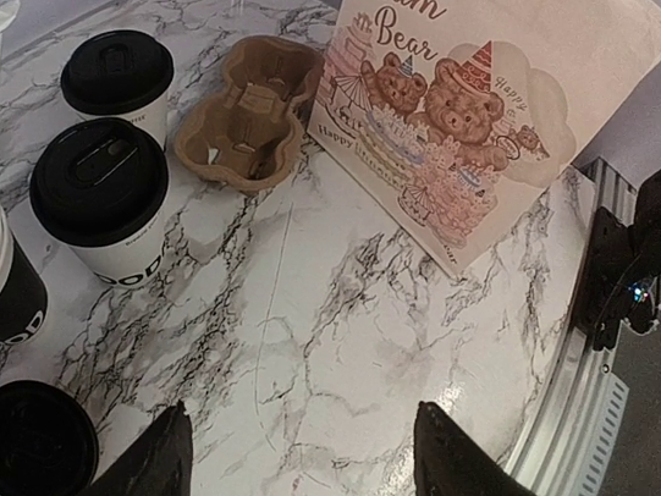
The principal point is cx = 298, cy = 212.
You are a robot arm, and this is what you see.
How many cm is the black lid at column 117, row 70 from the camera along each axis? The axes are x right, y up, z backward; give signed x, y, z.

[-13.0, 10.3, -26.7]

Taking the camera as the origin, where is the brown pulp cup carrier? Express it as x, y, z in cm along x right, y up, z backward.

[-5.7, 7.3, -39.3]

